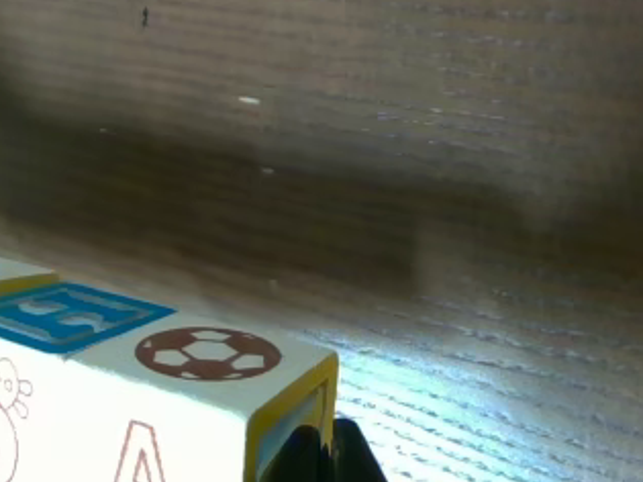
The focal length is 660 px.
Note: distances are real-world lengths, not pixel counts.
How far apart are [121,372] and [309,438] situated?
0.03 metres

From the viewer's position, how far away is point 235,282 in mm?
162

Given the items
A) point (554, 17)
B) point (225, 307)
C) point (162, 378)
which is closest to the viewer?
point (162, 378)

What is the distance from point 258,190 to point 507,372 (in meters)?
0.07

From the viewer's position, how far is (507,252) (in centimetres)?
13.9

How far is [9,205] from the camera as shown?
7.39 inches

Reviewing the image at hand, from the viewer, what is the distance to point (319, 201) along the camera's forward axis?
0.15 metres

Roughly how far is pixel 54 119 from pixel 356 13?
90mm

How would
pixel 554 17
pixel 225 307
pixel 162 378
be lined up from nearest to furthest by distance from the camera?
pixel 162 378 < pixel 554 17 < pixel 225 307

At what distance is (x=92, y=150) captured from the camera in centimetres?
17.7

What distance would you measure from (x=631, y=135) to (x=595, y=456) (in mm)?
65

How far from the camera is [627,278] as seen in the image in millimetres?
131

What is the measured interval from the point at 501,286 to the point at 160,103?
0.312ft

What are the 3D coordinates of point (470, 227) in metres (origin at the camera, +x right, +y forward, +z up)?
(0.032, 0.142, 0.003)

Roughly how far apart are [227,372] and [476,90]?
8.2 centimetres

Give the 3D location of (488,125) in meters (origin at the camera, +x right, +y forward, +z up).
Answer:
(0.035, 0.140, 0.024)

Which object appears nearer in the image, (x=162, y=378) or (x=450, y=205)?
(x=162, y=378)

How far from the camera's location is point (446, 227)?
0.14 metres

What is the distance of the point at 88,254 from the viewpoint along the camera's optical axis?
178mm

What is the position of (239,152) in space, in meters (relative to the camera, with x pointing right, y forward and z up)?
(-0.020, 0.161, 0.022)

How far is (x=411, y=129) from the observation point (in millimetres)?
146

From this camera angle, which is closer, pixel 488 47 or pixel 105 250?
pixel 488 47

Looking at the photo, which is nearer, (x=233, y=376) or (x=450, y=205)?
(x=233, y=376)
